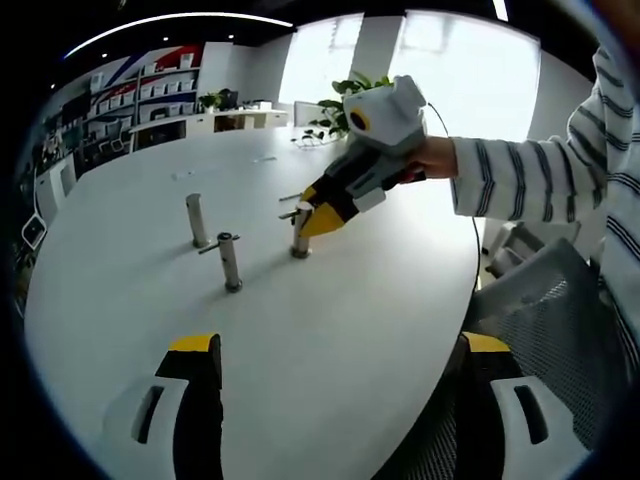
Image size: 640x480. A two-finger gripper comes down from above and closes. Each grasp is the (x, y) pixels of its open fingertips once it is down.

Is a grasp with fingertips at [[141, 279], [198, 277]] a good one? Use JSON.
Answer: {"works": false, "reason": "misses"}

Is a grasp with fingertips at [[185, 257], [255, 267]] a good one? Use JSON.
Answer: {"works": true}

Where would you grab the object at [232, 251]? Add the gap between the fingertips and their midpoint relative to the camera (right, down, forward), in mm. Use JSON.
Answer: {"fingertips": [[213, 276], [239, 250]], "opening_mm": 41, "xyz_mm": [-99, 17, 177]}

